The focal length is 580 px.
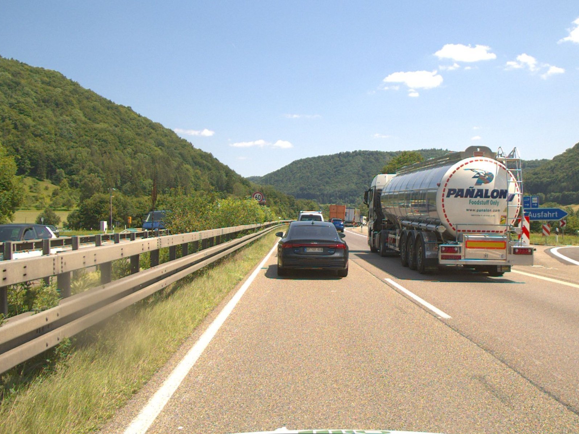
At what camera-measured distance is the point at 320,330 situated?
7911mm

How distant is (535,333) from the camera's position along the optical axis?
772cm

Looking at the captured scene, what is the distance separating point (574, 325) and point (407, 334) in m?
2.74

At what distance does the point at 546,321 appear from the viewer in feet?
28.1

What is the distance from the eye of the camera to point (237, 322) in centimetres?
844

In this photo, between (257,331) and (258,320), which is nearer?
(257,331)

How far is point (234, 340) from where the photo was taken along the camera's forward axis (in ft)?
24.0

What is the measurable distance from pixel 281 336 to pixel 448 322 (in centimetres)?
273

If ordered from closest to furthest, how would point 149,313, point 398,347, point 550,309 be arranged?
point 398,347 < point 149,313 < point 550,309

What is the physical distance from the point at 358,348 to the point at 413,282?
7332 mm

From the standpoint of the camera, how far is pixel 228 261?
1656 cm

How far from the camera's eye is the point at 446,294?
12.0 metres

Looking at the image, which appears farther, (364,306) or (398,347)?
(364,306)

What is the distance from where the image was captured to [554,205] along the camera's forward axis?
48.3 meters

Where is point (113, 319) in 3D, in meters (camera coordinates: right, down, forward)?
(-1.99, 1.11, 6.68)

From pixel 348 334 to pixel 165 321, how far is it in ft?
7.85

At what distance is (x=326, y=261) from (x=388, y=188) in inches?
423

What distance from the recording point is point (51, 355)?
5.00 meters

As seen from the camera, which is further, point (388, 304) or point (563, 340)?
point (388, 304)

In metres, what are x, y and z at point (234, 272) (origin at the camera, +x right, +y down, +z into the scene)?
(-1.36, 1.31, 14.46)

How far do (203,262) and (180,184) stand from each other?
33.5ft

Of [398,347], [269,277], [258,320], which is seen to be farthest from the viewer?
[269,277]

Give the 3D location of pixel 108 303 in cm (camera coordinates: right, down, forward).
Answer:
(-195, 89, 640)
